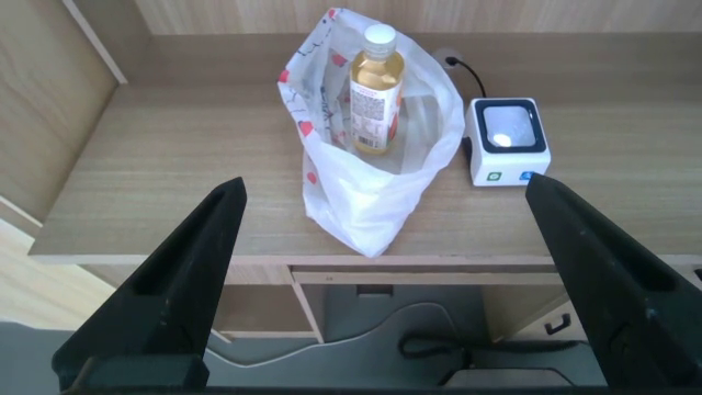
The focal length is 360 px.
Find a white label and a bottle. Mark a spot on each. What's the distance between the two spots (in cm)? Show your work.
White label: pixel (374, 103), depth ≈ 45.3 cm
Bottle: pixel (378, 61), depth ≈ 41.9 cm
Offset in the image plane ≈ 3.9 cm
Depth offset = 45.3 − 41.9 = 3.4 cm
Total distance = √(offset in the image plane² + depth offset²) = √(3.9² + 3.4²) = 5.2 cm
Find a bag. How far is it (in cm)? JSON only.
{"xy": [364, 188], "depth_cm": 37.7}
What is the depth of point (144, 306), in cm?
7.7
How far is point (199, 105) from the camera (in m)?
0.596
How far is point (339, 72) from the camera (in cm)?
57.6
